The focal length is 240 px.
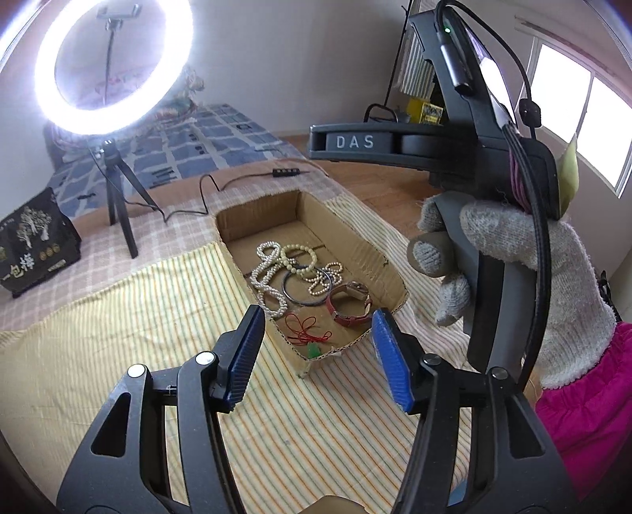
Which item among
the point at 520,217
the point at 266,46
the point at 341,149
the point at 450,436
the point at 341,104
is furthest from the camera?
the point at 341,104

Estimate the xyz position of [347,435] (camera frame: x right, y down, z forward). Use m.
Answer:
(0.034, 0.202, 0.207)

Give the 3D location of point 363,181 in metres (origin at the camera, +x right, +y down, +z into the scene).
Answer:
(0.272, -0.398, 1.374)

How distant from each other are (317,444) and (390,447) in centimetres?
8.3

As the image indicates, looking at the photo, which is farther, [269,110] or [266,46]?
[269,110]

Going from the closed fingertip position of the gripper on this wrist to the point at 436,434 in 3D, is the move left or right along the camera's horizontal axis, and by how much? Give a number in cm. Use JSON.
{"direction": "right", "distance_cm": 3.1}

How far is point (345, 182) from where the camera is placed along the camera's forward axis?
1.323 m

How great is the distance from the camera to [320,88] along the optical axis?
1.615 metres

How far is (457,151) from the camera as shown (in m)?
0.083

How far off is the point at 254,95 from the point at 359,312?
1.649m

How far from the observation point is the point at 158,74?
22.1 cm

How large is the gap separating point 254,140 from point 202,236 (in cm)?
56.6

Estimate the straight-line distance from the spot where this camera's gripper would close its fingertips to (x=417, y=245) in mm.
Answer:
69

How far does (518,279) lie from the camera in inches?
3.50

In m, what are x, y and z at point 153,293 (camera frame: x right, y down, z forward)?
(-0.236, 0.063, 0.289)

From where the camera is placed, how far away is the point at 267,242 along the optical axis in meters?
0.379

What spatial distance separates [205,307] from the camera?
0.295 metres

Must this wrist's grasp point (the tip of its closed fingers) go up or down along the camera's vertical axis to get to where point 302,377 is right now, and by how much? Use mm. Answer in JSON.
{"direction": "down", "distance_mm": 112}

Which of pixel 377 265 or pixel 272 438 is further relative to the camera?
pixel 377 265

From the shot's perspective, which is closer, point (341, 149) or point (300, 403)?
point (341, 149)

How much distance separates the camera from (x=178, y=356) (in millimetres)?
237

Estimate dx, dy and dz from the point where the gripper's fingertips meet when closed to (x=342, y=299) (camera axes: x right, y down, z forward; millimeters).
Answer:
(36, 34, 202)

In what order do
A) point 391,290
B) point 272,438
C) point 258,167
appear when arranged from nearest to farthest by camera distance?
1. point 272,438
2. point 391,290
3. point 258,167

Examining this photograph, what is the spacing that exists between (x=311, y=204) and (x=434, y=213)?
0.968ft

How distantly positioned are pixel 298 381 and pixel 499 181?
0.879ft

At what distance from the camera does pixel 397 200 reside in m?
1.274

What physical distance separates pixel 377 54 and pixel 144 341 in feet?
7.775
